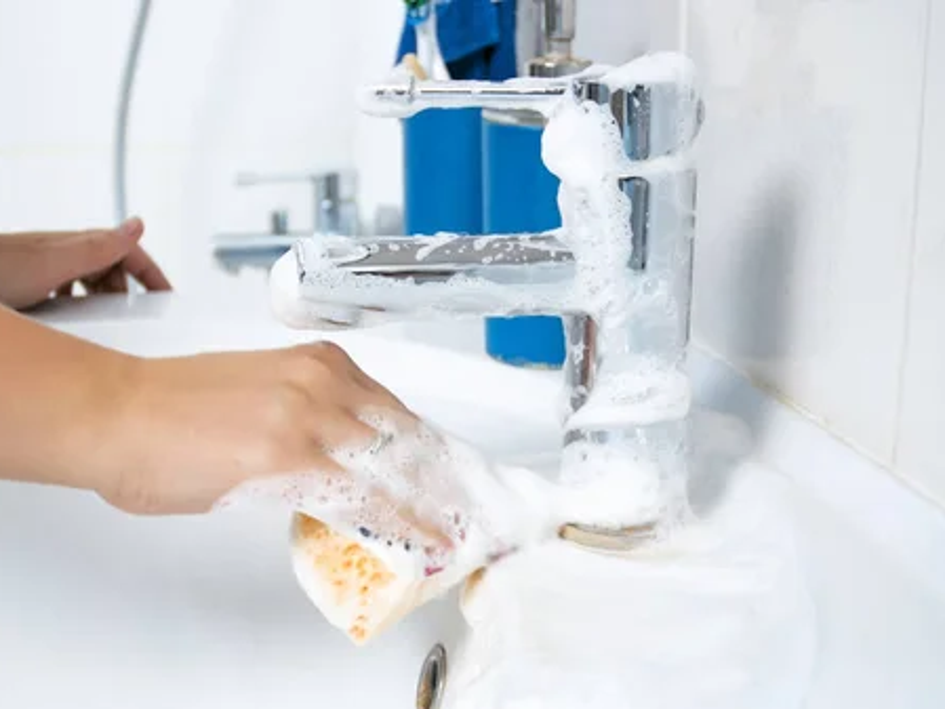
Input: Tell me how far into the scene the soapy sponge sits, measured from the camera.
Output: 67.4 centimetres.
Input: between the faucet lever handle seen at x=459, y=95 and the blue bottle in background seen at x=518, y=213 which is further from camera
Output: The blue bottle in background.
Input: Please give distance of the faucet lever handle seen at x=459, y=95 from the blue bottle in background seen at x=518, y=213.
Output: 21.8 centimetres.
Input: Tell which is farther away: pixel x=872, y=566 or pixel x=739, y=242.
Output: Pixel x=739, y=242.
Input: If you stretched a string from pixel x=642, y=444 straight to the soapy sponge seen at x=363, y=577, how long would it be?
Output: 11.9 centimetres.
